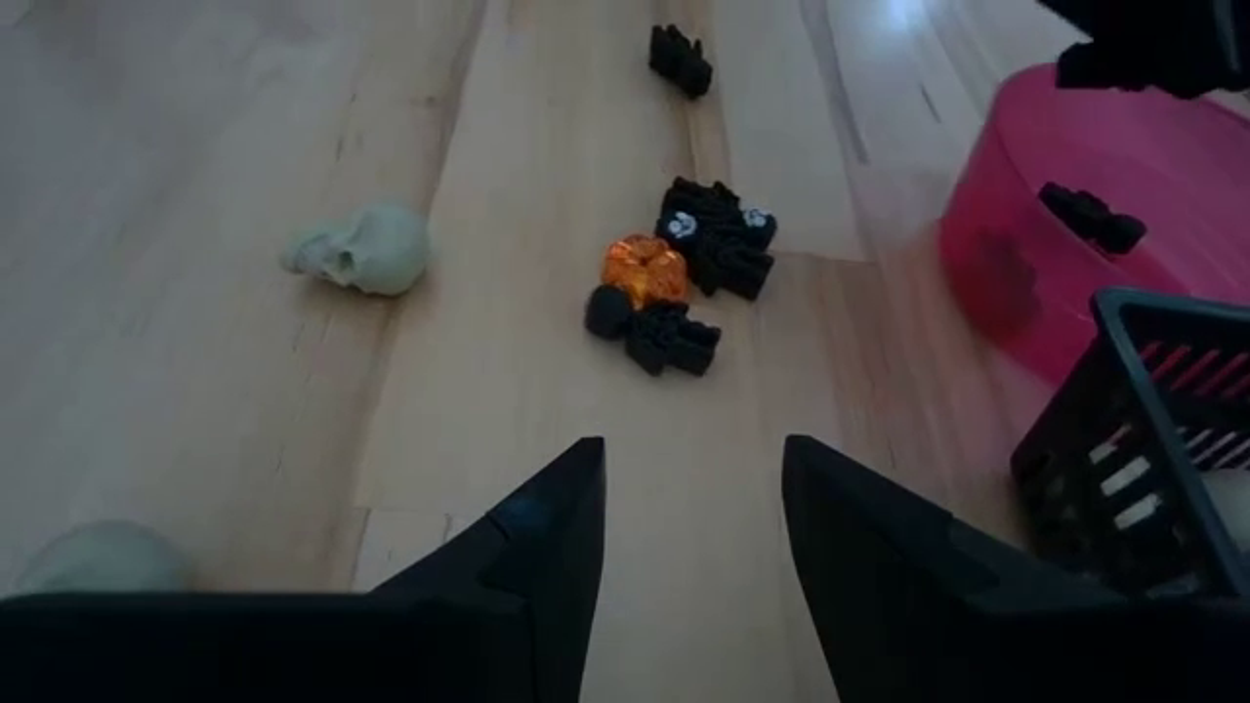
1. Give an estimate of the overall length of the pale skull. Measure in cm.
2.8
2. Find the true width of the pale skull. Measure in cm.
2.0
